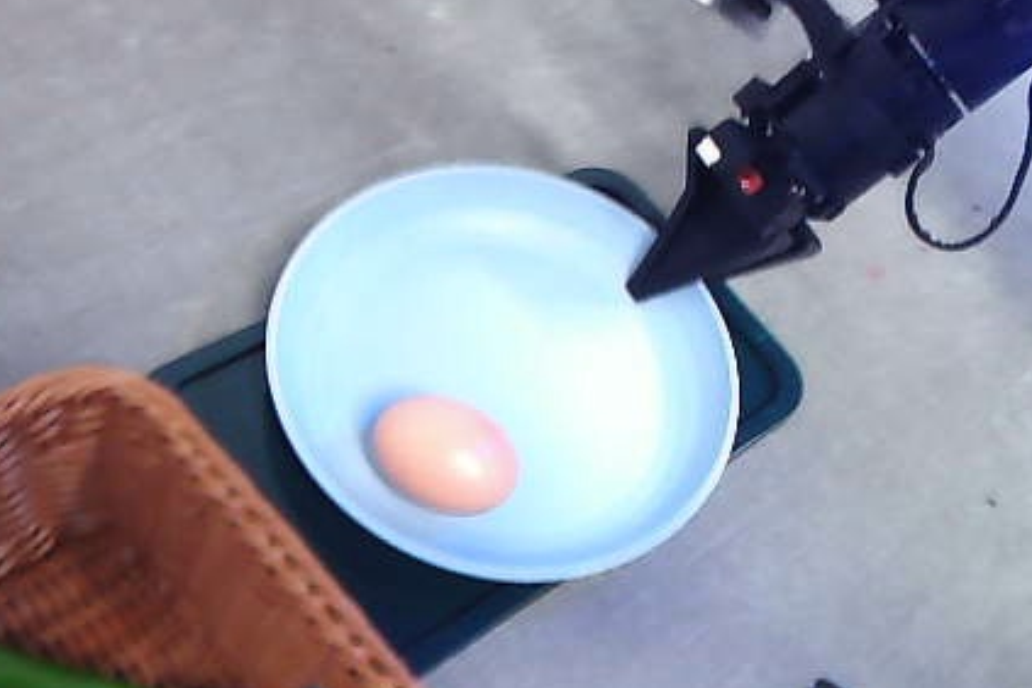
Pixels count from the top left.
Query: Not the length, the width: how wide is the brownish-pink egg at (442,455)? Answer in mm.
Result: Maybe 63 millimetres.
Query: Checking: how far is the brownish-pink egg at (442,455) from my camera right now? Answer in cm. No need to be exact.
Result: About 44 centimetres from the camera.
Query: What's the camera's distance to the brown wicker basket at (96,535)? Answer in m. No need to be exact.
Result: I'd estimate 0.41 metres.
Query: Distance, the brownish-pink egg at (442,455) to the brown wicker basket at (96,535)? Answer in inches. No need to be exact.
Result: About 5 inches apart.
